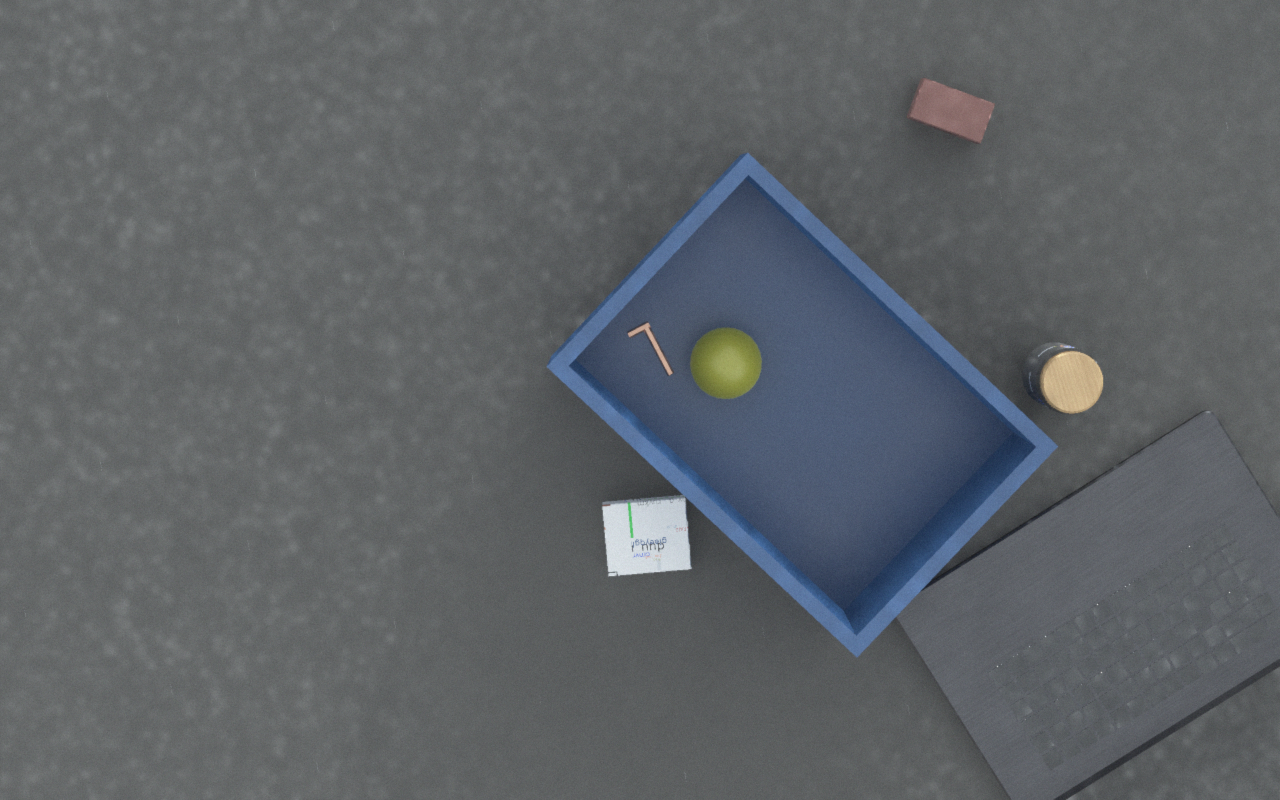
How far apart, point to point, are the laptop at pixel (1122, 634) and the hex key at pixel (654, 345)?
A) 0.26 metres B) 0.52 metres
B
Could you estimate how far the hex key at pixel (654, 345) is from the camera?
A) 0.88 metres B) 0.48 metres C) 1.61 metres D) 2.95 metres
D
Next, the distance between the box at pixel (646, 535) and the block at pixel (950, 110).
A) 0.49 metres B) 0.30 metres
A
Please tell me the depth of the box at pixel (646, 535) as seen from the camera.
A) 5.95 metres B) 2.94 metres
B
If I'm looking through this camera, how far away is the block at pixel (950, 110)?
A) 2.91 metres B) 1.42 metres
A
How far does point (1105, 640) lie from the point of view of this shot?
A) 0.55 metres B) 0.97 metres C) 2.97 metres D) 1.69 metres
C
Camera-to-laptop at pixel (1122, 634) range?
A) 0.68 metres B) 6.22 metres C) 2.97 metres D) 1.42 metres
C
